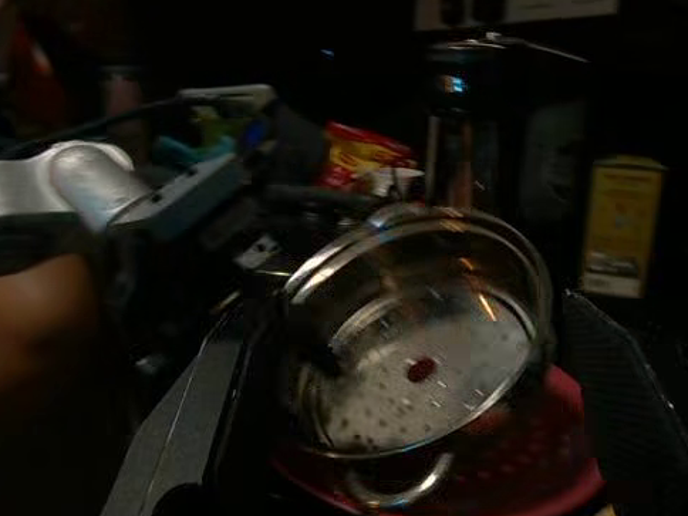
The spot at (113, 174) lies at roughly 31.6 centimeters from the camera.
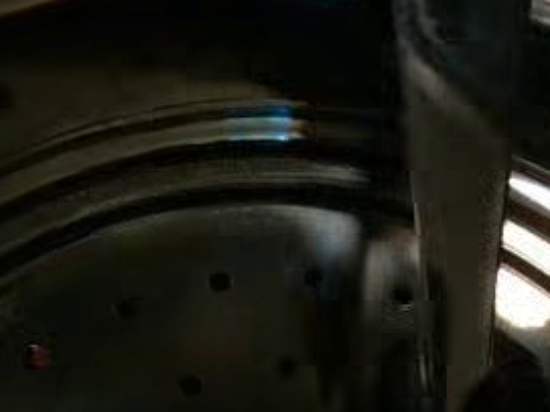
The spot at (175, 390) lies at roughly 13.7 centimeters from the camera.
